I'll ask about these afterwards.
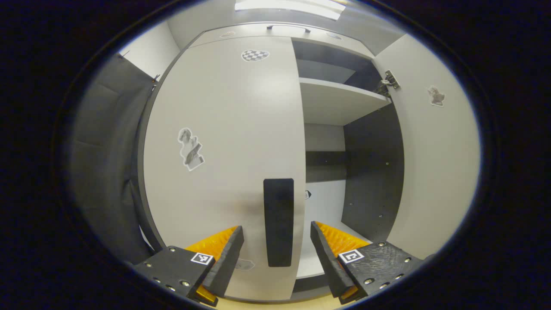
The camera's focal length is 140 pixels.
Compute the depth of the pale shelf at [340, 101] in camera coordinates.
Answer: 277 millimetres
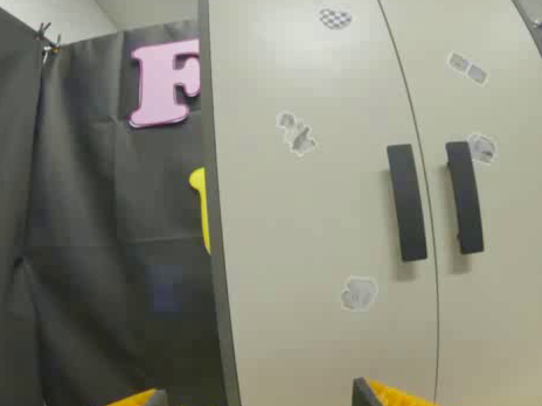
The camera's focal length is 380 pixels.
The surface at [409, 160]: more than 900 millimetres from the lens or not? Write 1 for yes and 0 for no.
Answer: 0
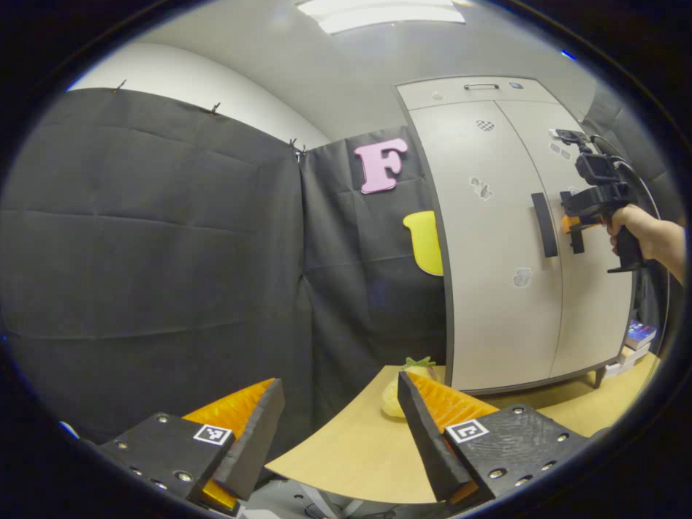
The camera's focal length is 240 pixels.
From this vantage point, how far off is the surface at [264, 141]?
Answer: 1085 millimetres
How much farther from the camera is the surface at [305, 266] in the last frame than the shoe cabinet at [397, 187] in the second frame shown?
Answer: 815 millimetres
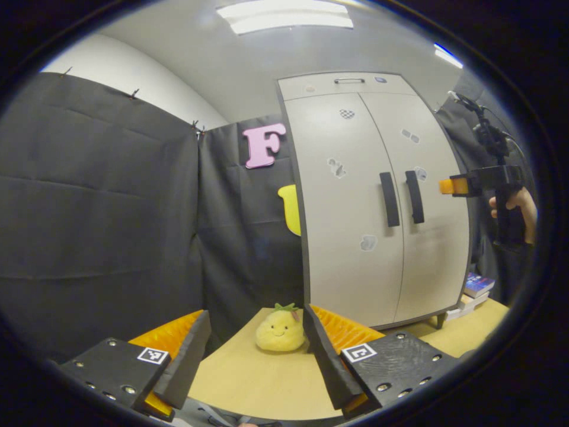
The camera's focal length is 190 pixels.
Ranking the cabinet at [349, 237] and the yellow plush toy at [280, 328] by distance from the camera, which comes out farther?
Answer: The yellow plush toy
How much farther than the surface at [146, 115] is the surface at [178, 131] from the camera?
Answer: 285 millimetres
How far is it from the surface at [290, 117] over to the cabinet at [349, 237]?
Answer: 444 millimetres
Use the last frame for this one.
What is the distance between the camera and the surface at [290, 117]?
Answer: 538 millimetres
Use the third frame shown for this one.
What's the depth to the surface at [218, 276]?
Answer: 759 millimetres
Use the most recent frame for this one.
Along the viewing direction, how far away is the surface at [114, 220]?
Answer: 558 millimetres
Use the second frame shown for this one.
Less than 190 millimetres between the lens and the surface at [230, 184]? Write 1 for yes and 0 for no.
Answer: 0
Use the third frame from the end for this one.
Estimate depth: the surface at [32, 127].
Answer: 1022 millimetres
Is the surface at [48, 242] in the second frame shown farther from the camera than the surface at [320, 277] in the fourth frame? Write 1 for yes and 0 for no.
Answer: 1
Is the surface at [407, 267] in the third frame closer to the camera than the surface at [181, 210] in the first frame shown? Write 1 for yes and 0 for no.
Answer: 0
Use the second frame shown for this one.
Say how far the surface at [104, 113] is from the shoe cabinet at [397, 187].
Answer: 985 millimetres
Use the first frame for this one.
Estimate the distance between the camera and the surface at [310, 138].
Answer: 450 millimetres
